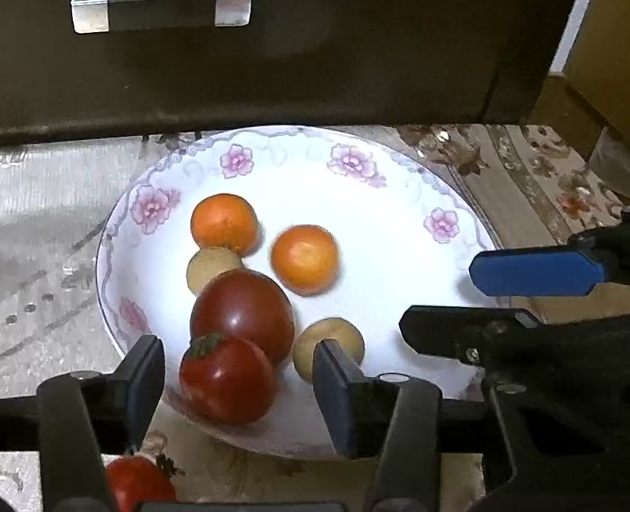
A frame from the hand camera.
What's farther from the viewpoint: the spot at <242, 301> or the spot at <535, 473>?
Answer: The spot at <242, 301>.
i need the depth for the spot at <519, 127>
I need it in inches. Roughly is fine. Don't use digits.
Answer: Fifteen inches.
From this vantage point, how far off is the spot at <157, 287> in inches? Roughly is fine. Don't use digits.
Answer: Nine inches.
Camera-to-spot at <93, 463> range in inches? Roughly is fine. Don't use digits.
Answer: Three inches.
